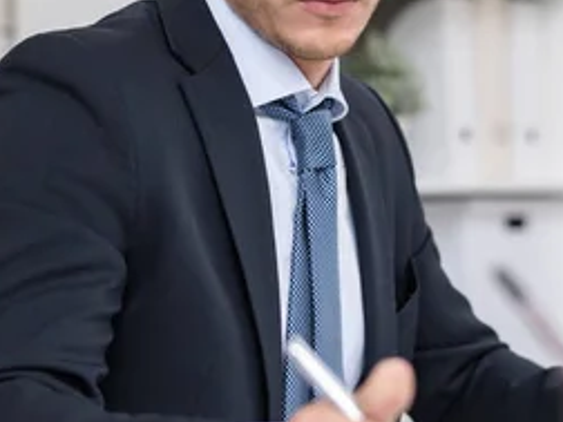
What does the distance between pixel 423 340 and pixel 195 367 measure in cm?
35

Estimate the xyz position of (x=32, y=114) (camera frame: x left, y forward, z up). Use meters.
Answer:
(0.18, 1.36, 0.07)

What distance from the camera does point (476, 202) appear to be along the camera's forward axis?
3249 millimetres

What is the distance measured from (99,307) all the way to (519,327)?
203cm

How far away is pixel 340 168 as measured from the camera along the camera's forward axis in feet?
5.30

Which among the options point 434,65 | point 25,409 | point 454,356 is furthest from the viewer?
point 434,65

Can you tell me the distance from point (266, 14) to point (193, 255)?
0.23m

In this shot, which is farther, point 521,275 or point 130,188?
point 521,275

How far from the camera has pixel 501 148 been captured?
331 centimetres

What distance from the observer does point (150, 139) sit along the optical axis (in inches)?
54.9

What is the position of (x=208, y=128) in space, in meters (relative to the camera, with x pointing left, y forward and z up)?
(0.06, 1.44, 0.06)

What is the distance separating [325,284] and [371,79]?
1.66m

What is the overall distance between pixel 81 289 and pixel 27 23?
1680 mm

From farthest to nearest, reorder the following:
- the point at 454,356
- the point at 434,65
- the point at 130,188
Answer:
the point at 434,65 → the point at 454,356 → the point at 130,188

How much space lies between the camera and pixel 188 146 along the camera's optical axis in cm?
143

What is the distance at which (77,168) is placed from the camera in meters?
1.33

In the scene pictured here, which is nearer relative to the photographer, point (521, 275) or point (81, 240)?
point (81, 240)

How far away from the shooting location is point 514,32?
3354 mm

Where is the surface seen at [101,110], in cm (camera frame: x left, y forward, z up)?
(13, 138, 7)

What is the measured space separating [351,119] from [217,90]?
24 centimetres

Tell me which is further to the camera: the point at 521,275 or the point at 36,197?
the point at 521,275

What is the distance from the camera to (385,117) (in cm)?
175

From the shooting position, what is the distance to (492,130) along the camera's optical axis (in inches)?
130
